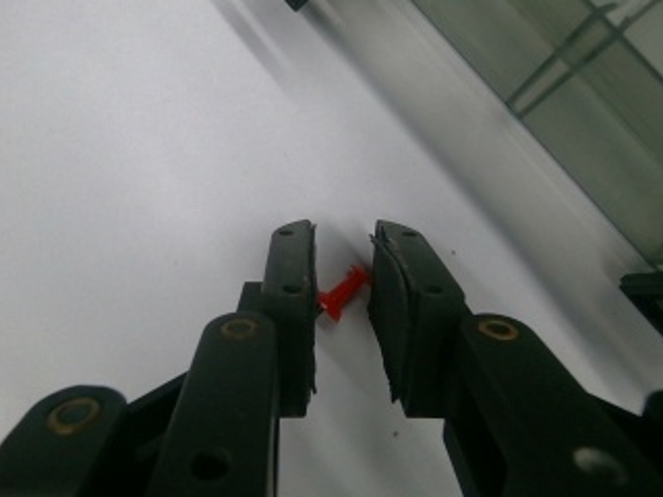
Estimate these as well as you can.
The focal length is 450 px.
From this vantage point, how far off is the spot at pixel (x=371, y=477) (cm)?
Approximately 11.0 centimetres.
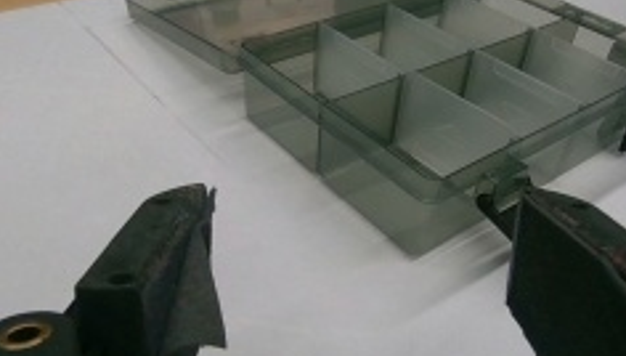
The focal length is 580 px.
From this vantage point, how far off is the spot at pixel (x=330, y=325) (cm)?
Approximately 20.4 centimetres.
